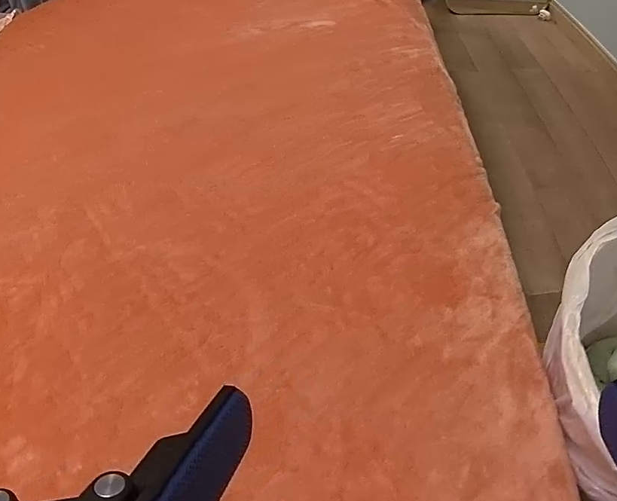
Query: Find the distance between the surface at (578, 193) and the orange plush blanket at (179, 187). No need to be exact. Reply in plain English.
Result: Around 96cm, point to point.
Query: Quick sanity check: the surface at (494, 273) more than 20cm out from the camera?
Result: Yes
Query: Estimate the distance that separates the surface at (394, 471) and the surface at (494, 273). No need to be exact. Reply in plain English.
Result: Estimated: 18cm.
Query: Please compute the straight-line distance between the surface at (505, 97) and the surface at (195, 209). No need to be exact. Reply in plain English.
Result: 119cm or so.
